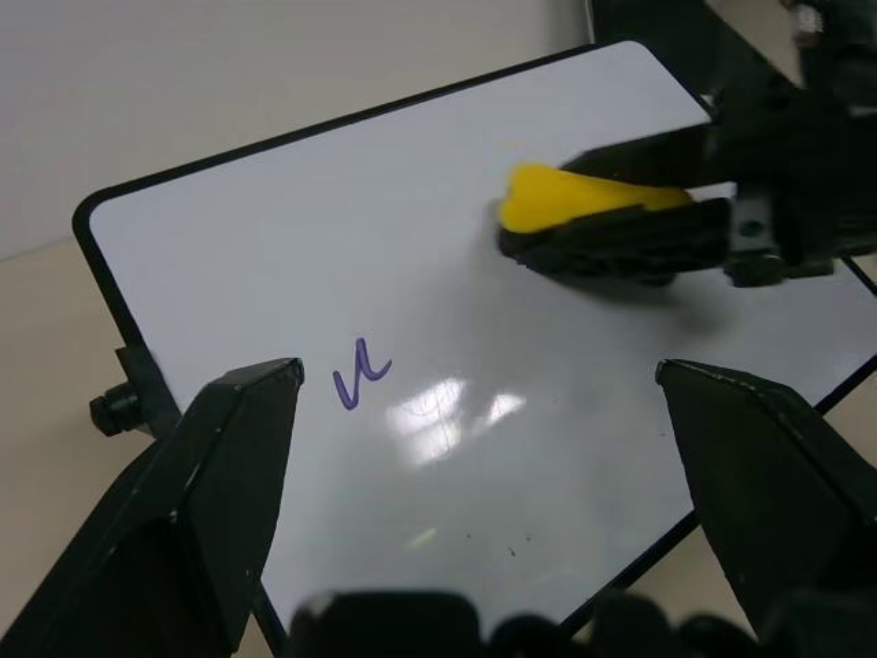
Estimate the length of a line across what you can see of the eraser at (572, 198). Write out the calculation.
Real size: about 6.4 cm
Edge pixels: (503, 198), (691, 198)
Size in the image = 691 - 503 = 188 px
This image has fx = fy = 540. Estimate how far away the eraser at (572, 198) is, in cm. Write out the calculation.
Depth = focal length * real size / size in the image = 540 * 6.4 / 188 = 18.4 cm
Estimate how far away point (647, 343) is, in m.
0.19
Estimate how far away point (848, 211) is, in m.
0.15
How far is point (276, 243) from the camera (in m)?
0.18
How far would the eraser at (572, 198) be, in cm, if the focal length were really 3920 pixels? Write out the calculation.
Depth = focal length * real size / size in the image = 3920 * 6.4 / 188 = 133.4 cm
